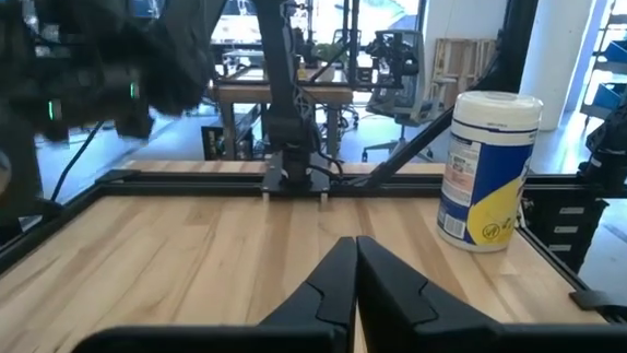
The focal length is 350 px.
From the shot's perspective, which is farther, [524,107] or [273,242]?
[273,242]

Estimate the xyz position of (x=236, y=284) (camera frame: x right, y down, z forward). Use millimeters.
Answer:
(-95, 133, 437)

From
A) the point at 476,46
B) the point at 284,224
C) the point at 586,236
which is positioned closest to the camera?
the point at 284,224

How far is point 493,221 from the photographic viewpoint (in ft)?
1.56

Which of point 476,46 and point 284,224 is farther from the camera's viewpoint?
point 476,46

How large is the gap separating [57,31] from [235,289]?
1.018 feet

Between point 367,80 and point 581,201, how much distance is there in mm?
1706

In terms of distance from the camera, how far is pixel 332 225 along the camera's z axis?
57.2 cm

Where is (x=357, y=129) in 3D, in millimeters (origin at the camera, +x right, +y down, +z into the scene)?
(469, -494, 3733)

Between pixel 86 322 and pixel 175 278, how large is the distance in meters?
0.10

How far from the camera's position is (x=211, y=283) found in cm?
44.0

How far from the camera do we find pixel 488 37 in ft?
14.64

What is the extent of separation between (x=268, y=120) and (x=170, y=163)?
33.7 centimetres

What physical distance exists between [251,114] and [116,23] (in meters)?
2.42

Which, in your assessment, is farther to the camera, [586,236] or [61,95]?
[586,236]

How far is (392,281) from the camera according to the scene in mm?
74

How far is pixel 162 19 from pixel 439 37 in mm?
4823

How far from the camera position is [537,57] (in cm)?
391.7

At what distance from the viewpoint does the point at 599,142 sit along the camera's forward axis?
0.66m

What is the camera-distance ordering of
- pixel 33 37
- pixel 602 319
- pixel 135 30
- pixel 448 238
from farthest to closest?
pixel 448 238
pixel 602 319
pixel 135 30
pixel 33 37

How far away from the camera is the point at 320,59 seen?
2213mm

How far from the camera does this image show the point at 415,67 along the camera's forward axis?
5.792 ft

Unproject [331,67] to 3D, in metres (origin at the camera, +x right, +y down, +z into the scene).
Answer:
(0.109, -0.653, 2.125)
